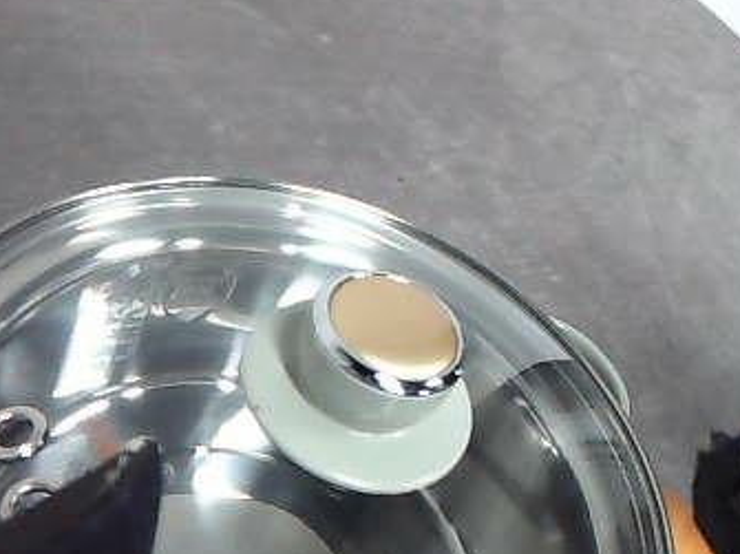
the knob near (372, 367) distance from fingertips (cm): 12.9
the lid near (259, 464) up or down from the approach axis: down
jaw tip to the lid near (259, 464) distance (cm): 29.3
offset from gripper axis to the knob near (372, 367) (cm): 1.6 to the left; 4.4 down
